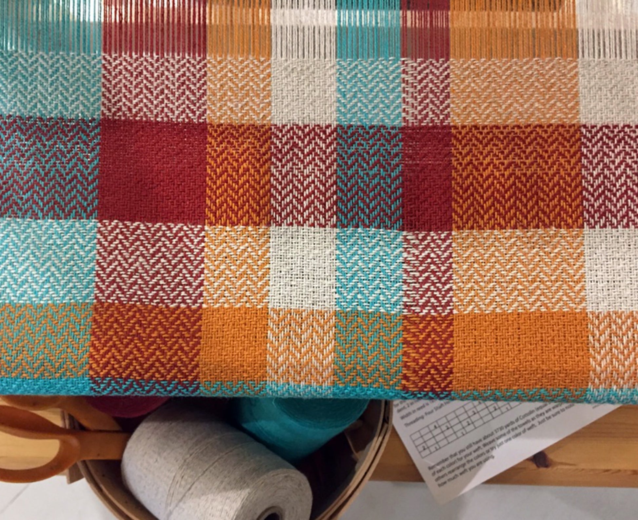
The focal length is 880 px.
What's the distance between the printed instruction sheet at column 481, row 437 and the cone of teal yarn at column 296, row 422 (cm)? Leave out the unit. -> 19.8
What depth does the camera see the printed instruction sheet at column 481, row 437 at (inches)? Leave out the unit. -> 32.2
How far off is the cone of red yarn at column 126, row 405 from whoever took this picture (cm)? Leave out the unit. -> 75.2
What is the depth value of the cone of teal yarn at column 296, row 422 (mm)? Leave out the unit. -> 722
